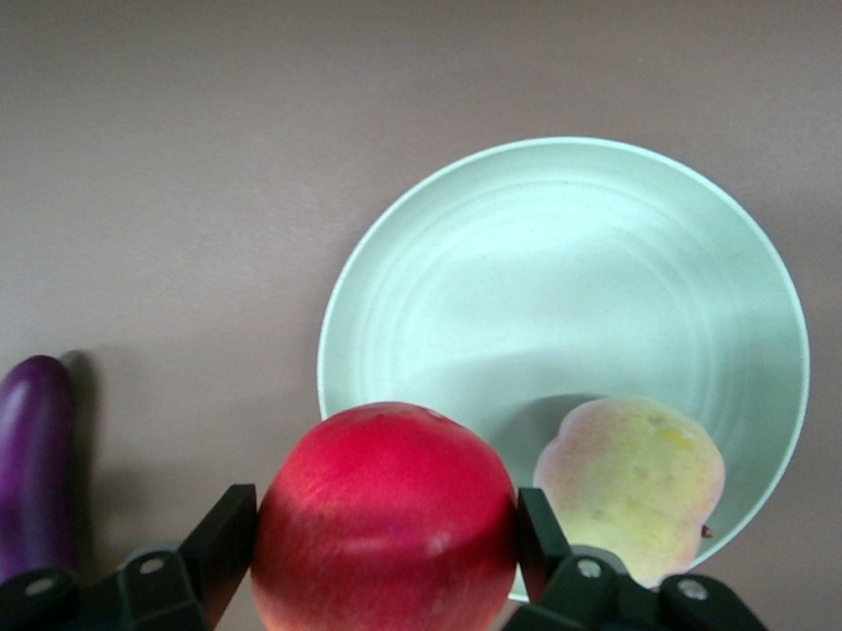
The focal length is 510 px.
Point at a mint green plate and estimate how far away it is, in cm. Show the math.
Location: (550, 275)
Endpoints: (365, 236), (805, 407)
Apparent span = √((805 - 365)² + (407 - 236)²) = 472 px
True span ≈ 21.5 cm
Depth = focal length · true span / apparent span = 510 · 21.5 / 472 = 23.2 cm
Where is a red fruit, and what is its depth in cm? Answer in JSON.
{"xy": [387, 518], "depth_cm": 12.2}
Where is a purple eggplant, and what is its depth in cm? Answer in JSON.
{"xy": [36, 393], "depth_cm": 27.0}
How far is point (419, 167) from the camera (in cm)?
26.2
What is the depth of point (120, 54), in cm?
27.1
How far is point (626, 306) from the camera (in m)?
0.256
